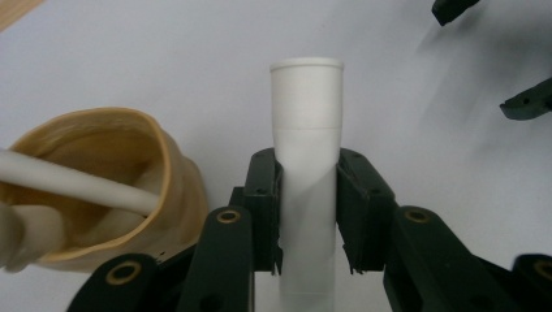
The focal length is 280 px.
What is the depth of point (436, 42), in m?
0.237
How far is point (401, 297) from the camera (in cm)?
6.5
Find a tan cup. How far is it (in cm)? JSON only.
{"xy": [110, 142], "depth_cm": 15.3}
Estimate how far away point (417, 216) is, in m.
0.069
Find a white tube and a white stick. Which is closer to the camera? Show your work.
White tube: pixel (307, 78), depth ~ 7.9 cm
White stick: pixel (29, 172), depth ~ 11.6 cm
Compare the depths: 7.9 < 11.6
Closer: white tube
